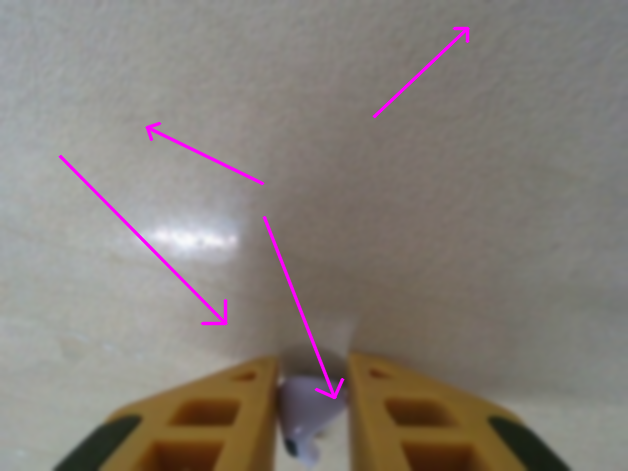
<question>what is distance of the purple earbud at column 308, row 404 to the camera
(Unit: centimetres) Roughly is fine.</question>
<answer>9 centimetres.</answer>
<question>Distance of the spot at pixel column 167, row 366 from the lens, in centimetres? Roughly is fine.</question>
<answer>10 centimetres.</answer>
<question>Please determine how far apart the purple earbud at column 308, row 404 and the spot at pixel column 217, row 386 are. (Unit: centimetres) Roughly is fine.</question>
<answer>2 centimetres.</answer>
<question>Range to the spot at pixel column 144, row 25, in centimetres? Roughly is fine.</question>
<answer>6 centimetres.</answer>
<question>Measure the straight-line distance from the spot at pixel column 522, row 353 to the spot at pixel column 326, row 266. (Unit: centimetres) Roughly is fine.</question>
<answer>5 centimetres.</answer>
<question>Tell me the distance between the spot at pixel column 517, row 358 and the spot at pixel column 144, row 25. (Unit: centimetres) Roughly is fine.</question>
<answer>10 centimetres.</answer>
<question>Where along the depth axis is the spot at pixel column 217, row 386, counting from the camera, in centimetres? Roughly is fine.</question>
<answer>8 centimetres.</answer>
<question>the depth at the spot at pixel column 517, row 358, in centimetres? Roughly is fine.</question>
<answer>8 centimetres.</answer>
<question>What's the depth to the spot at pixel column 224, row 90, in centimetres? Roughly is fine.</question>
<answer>7 centimetres.</answer>
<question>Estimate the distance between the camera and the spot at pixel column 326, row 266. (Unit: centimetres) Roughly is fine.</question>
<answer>8 centimetres.</answer>
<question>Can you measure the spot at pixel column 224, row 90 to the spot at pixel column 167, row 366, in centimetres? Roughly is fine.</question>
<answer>8 centimetres.</answer>
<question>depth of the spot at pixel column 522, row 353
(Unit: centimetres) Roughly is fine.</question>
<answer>8 centimetres.</answer>
